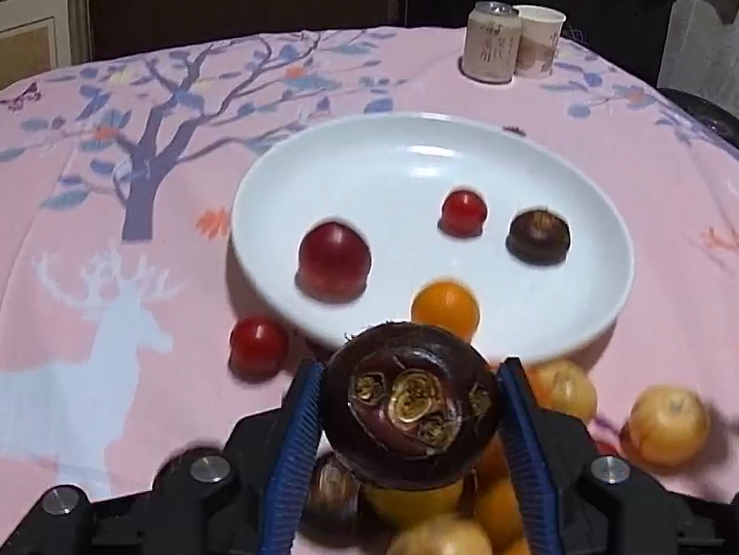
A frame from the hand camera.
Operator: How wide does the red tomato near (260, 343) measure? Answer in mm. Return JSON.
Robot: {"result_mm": 30}
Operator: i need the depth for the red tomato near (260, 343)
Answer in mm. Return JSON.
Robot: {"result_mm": 242}
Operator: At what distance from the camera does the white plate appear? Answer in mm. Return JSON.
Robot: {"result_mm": 394}
